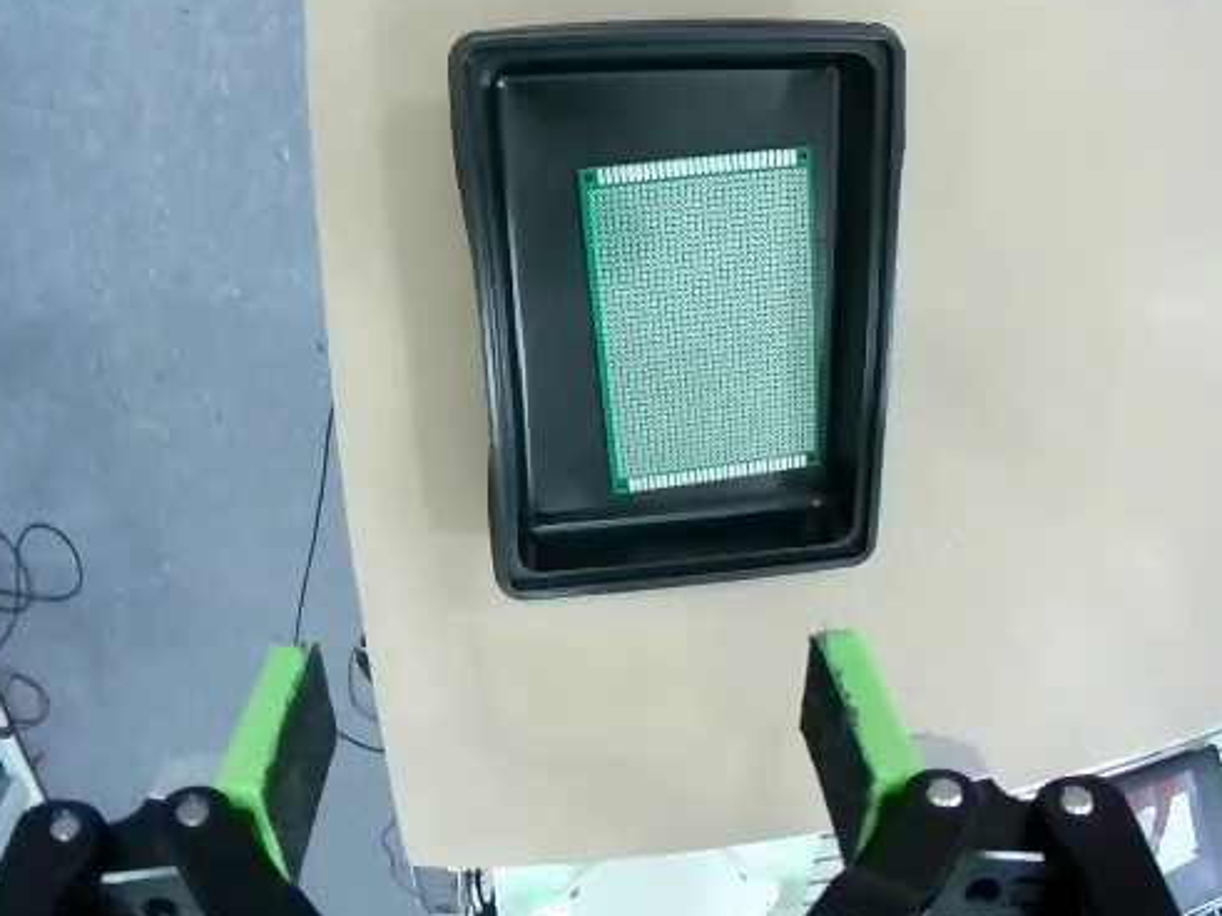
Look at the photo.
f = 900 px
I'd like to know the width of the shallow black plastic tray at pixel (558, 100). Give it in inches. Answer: 5.2
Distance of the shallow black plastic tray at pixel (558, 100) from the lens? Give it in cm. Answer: 27.7
